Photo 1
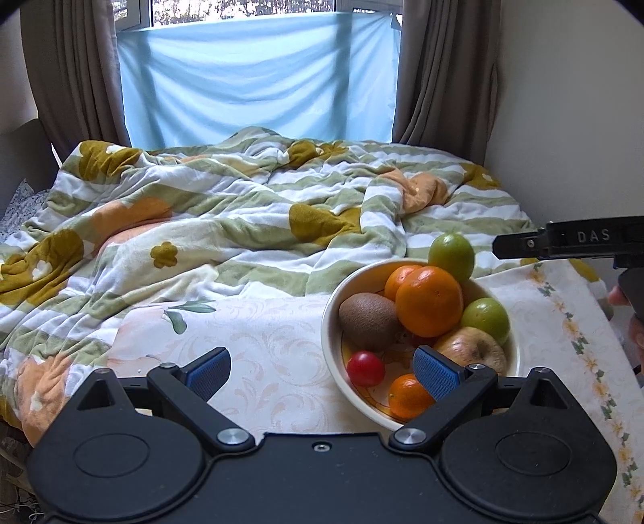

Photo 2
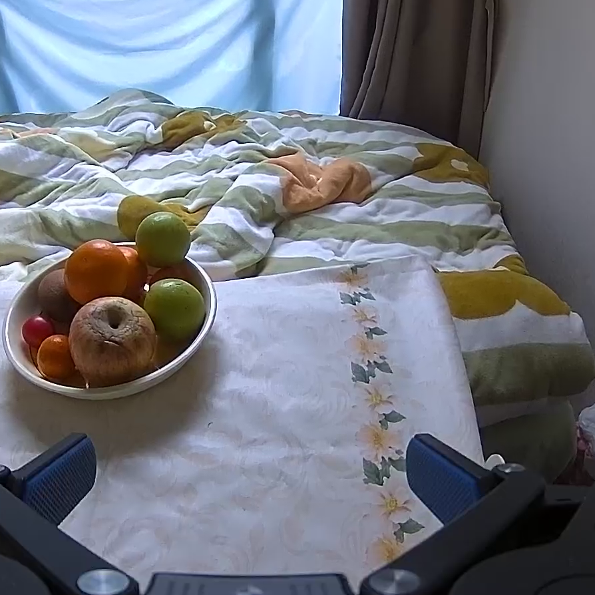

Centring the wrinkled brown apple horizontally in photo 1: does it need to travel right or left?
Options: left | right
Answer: left
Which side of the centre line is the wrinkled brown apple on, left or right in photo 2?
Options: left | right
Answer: left
